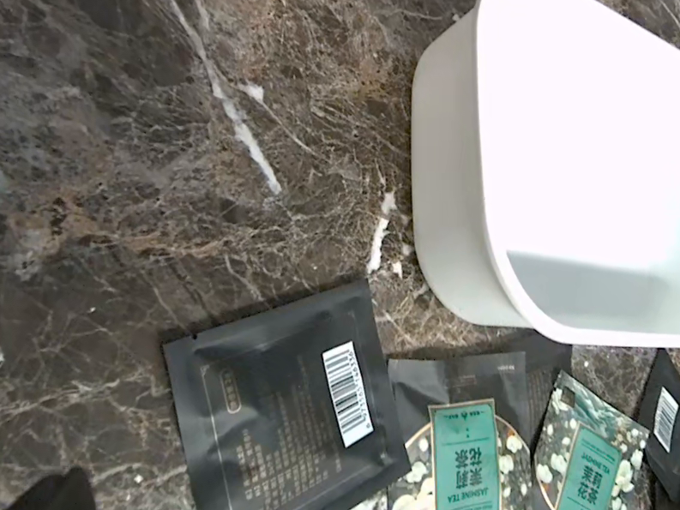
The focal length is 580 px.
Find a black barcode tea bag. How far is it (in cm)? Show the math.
Location: (288, 423)
Opposite edges: (185, 458), (395, 412)
Size in pixels = √((395 − 185)² + (458 − 412)²) = 215 px
True size ≈ 8.6 cm
Depth = focal length × true size ÷ size in pixels = 580 × 8.6 ÷ 215 = 23.2 cm
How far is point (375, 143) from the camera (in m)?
0.276
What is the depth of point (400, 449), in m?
0.244
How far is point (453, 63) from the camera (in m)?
0.256
